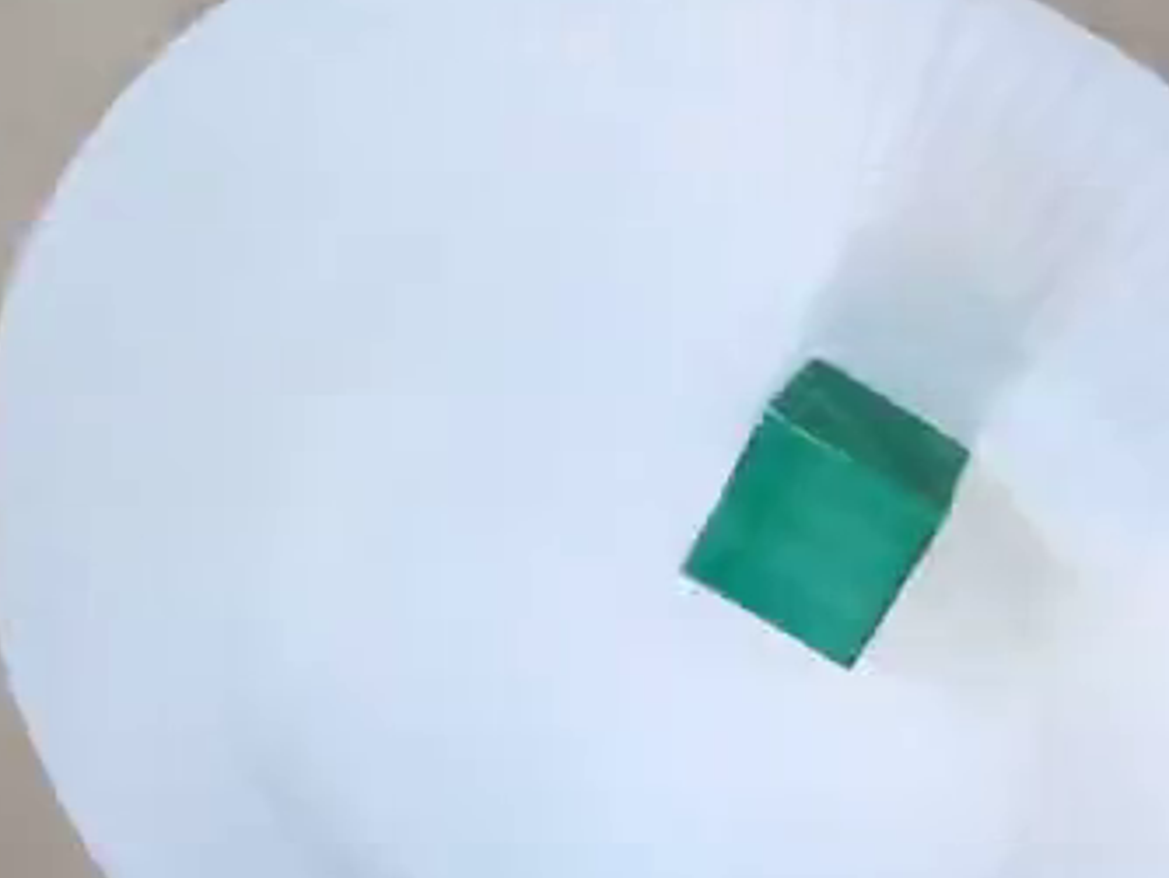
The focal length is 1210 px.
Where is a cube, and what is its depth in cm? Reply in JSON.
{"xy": [834, 498], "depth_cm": 11.2}
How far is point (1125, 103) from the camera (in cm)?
10.6
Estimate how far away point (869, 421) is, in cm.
11.7
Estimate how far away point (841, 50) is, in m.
0.11
